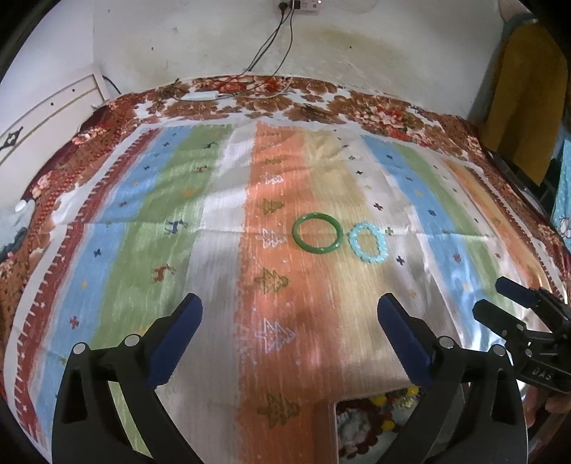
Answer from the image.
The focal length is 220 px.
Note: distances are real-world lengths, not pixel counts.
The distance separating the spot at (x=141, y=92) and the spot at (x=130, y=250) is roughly 37in.
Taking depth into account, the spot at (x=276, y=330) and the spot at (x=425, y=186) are 19in apart.
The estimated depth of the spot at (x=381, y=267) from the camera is 11in.
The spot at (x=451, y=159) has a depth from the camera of 26in.
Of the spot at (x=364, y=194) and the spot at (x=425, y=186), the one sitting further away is the spot at (x=425, y=186).
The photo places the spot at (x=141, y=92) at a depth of 27in.
